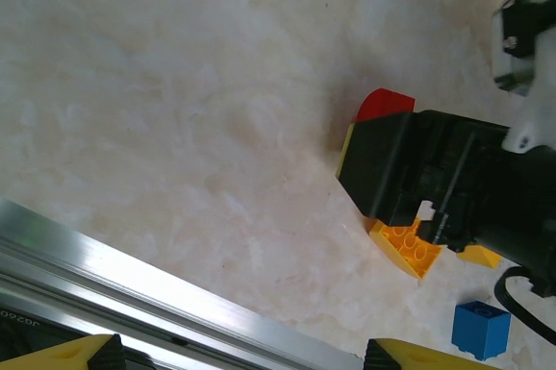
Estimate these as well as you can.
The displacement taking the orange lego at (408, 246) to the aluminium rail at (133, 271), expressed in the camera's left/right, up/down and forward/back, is 189 mm left, 11 mm down and 55 mm back.
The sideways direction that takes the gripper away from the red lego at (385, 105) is left.
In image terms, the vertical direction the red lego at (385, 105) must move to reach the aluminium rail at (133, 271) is down.
